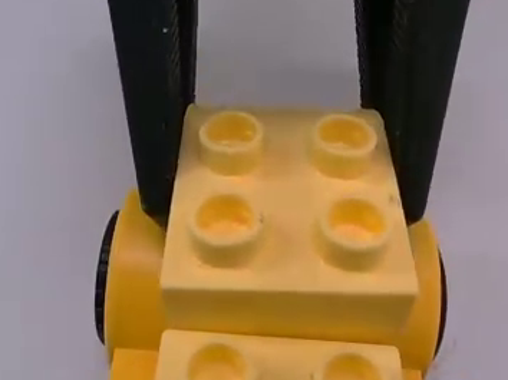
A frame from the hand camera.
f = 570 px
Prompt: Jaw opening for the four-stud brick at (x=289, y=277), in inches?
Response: I'd put it at 1.3 inches.

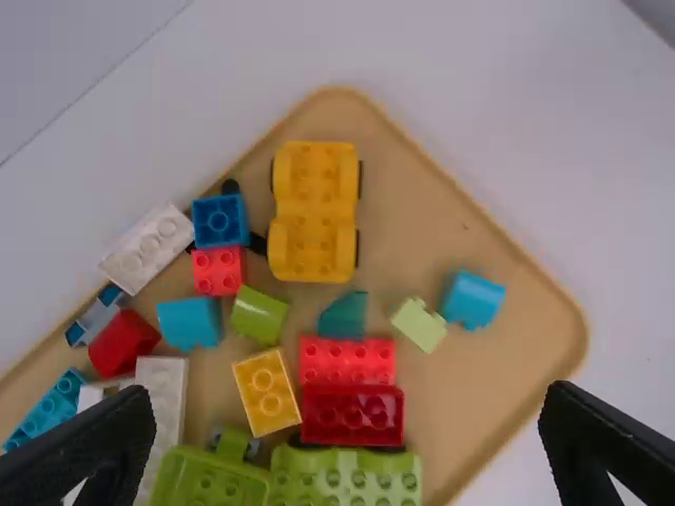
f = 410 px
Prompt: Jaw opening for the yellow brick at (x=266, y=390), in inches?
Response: I'd put it at 1.3 inches.

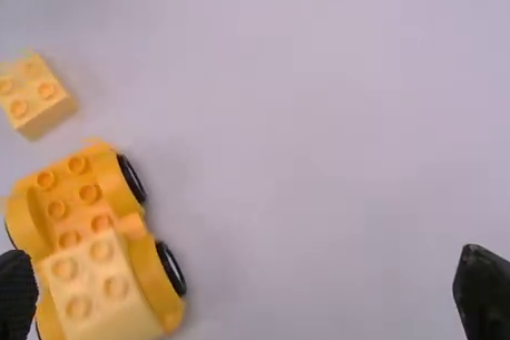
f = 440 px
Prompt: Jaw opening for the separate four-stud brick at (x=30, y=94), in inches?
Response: I'd put it at 1.3 inches.

